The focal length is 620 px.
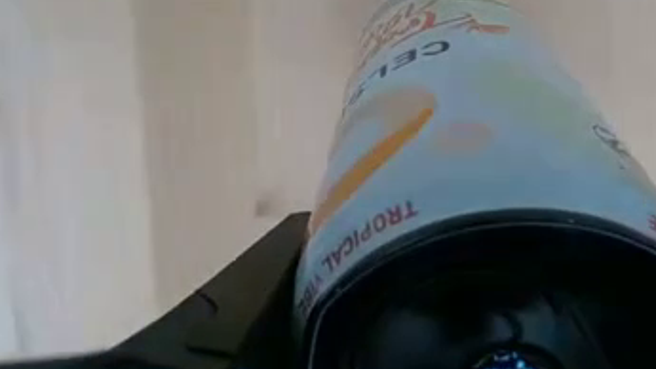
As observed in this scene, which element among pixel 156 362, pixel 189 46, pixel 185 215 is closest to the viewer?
pixel 156 362

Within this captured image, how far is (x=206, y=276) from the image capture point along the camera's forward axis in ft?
1.00

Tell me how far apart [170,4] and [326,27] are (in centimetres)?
6.5

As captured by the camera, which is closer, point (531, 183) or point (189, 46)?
point (531, 183)

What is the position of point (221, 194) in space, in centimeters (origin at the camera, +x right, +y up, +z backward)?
(-4.7, -0.4, -28.9)

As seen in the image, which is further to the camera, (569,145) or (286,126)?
(286,126)

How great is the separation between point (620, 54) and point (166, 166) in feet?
0.67

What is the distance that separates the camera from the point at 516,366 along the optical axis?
0.07m

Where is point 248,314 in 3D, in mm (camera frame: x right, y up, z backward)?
(-9, -15, -76)

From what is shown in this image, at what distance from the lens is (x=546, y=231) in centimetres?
6.9

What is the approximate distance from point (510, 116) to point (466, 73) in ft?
0.06

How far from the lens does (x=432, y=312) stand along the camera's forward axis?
76 mm

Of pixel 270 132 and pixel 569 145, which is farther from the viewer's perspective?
pixel 270 132

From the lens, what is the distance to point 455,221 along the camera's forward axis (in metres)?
0.07

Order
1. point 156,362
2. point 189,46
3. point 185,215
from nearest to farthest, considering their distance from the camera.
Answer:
1. point 156,362
2. point 189,46
3. point 185,215

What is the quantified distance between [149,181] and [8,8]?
0.300 ft

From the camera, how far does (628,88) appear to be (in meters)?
0.25

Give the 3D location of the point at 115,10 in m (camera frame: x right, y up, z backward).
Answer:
(-0.087, 0.073, -0.267)

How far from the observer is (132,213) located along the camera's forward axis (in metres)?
0.30

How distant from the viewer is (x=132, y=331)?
0.32 m

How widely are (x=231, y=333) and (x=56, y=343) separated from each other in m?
0.29

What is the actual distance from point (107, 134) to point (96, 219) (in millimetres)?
42

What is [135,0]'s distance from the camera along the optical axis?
26.4cm
